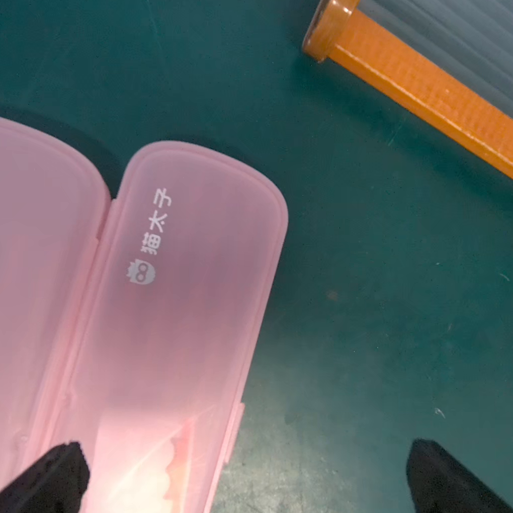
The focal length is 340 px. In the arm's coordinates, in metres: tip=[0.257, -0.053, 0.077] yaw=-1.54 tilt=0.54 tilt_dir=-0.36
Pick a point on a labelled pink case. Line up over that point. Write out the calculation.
Labelled pink case: pixel (47, 315)
Spot straight below the gripper: (220, 385)
Gap right in the picture ≈ -0.070 m
Gap up in the picture ≈ 0.029 m
Picture right, in the arm's axes = (cos(yaw), sin(yaw)) = (cos(-1.54), sin(-1.54)) = (0.031, -1.000)
Picture up, in the arm's axes = (-sin(yaw), cos(yaw)) = (1.000, 0.031)
Move = gap right × picture right + gap up × picture up = -0.070 × (0.031, -1.000) + 0.029 × (1.000, 0.031) = (0.027, 0.071) m
Target = tip + move = (0.257, -0.053) + (0.027, 0.071) = (0.284, 0.018) m
Length of the move = √(0.027² + 0.071²) = 0.076 m
Lined up already (within 0.02 m)? 0.076 ≥ 0.02, so no
